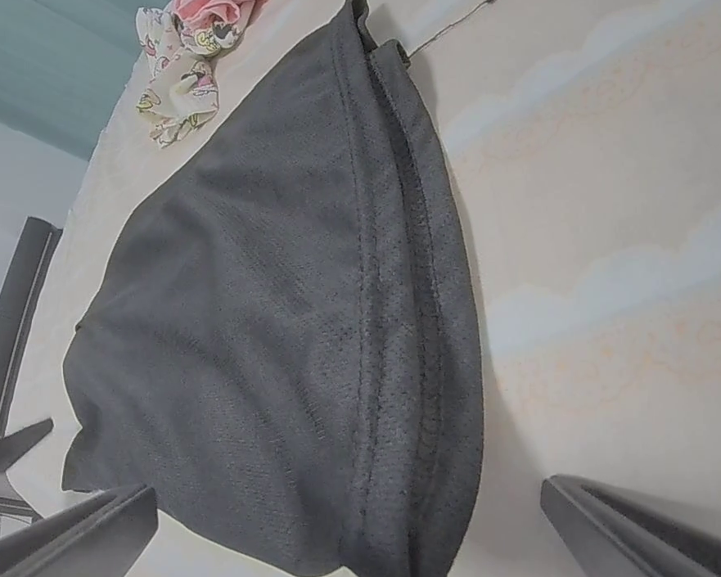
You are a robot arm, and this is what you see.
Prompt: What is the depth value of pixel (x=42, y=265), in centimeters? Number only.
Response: 193.2

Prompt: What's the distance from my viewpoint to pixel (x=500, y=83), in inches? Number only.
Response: 5.4

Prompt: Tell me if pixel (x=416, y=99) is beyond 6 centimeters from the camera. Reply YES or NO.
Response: YES

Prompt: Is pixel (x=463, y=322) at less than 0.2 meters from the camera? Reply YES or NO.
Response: YES

